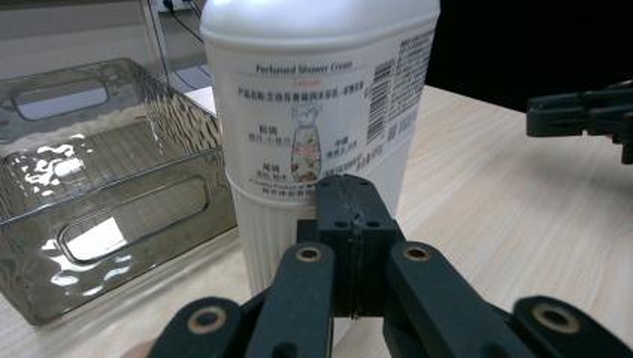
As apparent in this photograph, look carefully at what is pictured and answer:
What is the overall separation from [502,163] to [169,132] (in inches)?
14.68

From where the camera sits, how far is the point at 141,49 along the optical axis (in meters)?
1.44

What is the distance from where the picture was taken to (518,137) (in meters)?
0.40

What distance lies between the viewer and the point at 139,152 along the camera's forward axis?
0.37 metres

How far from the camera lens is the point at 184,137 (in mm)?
332

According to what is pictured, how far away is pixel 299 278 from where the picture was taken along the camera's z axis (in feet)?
0.21

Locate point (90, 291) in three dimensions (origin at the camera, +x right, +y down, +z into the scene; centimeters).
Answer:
(-14.9, 7.4, 21.2)

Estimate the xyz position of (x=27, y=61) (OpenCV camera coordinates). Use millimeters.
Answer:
(-1091, -444, 1215)

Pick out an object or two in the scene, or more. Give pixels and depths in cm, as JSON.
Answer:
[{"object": "bottle", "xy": [321, 96], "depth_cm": 10.9}, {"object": "tray", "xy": [112, 194], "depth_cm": 18.3}]

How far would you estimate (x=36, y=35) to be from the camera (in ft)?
3.93

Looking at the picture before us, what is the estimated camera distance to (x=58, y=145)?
0.37m

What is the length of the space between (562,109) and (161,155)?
39.9 centimetres

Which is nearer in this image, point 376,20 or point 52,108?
point 376,20

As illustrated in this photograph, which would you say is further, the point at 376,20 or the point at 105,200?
the point at 105,200

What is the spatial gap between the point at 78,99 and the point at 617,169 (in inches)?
23.49

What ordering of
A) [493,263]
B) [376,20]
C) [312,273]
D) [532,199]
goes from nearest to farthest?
[312,273] → [376,20] → [493,263] → [532,199]

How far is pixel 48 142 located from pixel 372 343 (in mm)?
405

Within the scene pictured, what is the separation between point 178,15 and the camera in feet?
4.77
